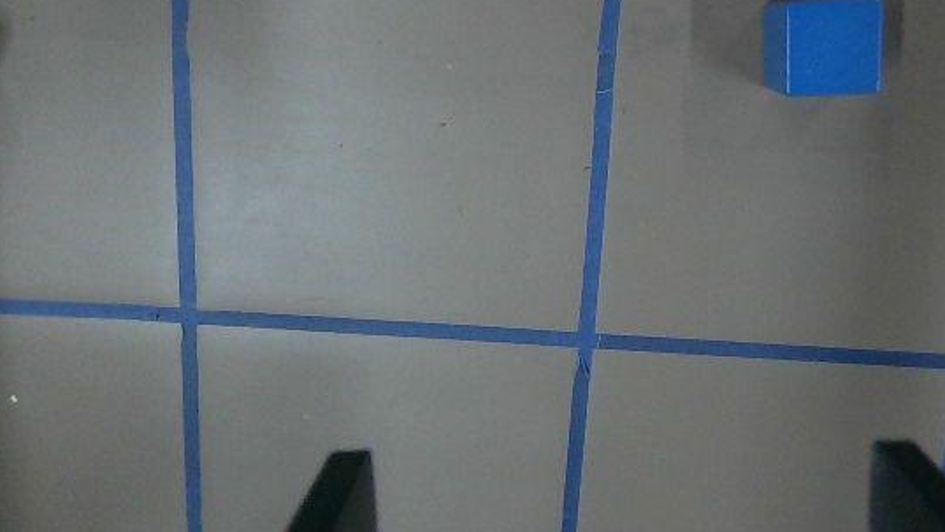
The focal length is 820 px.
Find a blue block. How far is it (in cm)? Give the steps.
Pixel: (821, 43)
Endpoints: (764, 47), (880, 47)
Size in the image = 880 - 764 = 116 px
True size ≈ 6.0 cm
Distance = focal length * true size / size in the image = 820 * 6.0 / 116 = 42.4 cm
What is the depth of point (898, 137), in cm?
47.5
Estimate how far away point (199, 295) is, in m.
0.498
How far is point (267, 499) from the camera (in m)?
0.527
